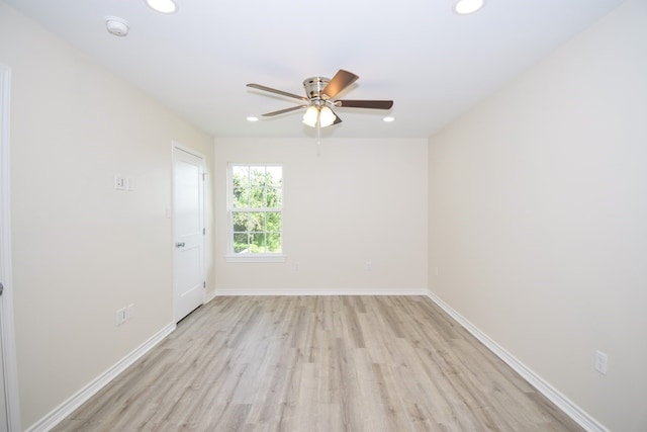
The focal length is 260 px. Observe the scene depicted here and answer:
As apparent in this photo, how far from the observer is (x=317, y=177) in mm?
4180

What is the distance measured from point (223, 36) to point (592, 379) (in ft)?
10.4

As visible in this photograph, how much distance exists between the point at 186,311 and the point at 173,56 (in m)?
2.85

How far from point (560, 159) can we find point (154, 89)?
3.40 m

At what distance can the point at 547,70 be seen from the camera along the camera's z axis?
1.89m

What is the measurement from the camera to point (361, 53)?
1.87 meters

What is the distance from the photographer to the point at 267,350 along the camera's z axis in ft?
8.28

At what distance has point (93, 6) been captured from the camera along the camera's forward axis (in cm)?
145

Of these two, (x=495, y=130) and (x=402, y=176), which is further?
(x=402, y=176)

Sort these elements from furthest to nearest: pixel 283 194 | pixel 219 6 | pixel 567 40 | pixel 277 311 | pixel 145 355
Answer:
pixel 283 194 > pixel 277 311 > pixel 145 355 > pixel 567 40 > pixel 219 6

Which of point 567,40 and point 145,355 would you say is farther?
point 145,355

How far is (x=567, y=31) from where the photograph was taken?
64.5 inches

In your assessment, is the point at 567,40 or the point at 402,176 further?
the point at 402,176

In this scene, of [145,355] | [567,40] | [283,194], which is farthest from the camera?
[283,194]

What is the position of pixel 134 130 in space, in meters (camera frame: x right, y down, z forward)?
(-1.74, -0.79, 2.38)

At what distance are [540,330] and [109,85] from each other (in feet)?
12.8

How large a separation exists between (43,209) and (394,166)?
395 centimetres

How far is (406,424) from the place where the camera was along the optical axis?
1644 mm

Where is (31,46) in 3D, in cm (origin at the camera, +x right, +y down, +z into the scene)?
(-173, -101, 153)

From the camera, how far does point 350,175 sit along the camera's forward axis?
165 inches

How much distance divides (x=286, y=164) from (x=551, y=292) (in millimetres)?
3494

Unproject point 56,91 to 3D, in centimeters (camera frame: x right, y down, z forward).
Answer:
(-173, -80, 167)

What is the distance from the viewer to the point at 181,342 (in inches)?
106
